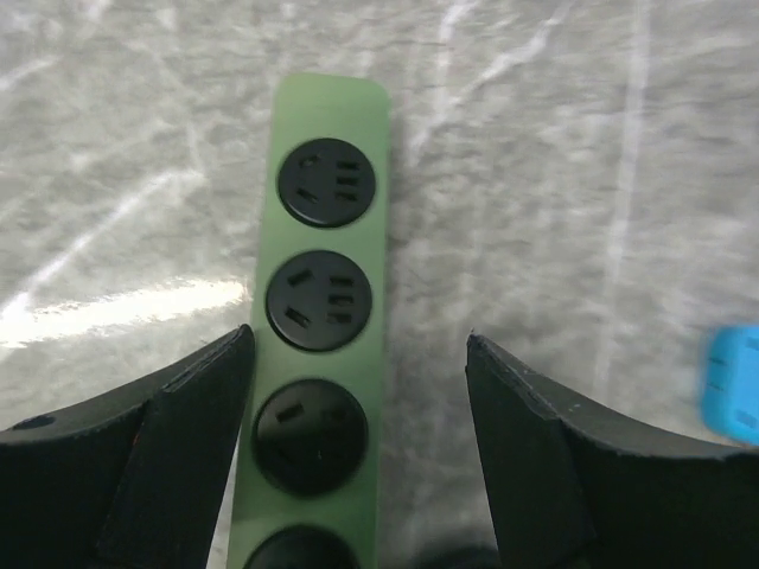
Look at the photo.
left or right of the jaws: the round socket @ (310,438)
left
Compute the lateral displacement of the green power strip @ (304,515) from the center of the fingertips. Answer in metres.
left 0.016
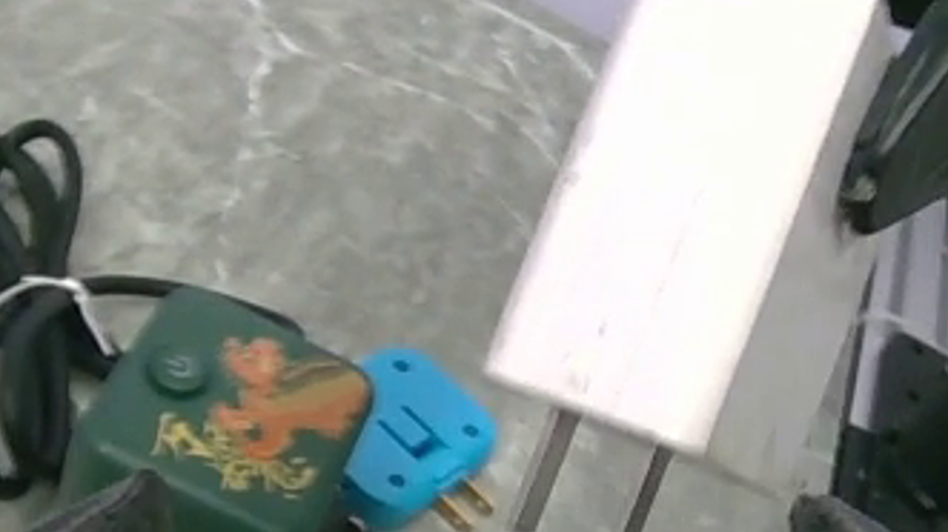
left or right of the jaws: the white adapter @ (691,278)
right
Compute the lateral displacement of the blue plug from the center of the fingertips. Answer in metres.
left 0.028
